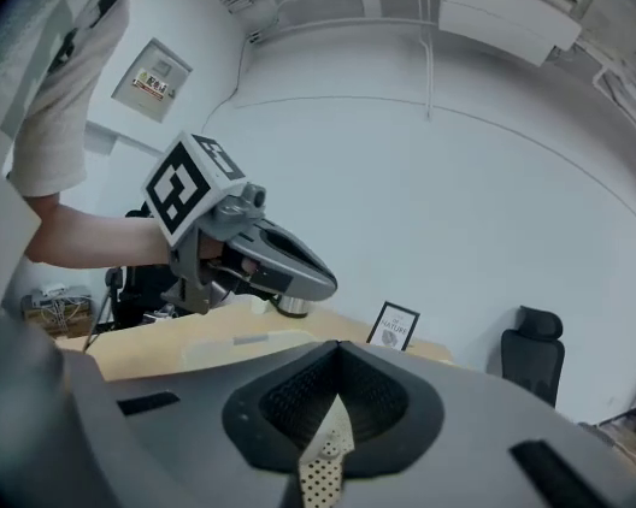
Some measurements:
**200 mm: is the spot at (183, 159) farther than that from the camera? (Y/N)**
N

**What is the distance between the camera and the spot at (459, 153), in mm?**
Its depth is about 794 mm.

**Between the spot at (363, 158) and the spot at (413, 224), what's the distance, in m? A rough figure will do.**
approx 0.49 m

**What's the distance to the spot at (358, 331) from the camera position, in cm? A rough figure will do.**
The depth is 81 cm.

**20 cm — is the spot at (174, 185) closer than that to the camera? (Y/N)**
Y

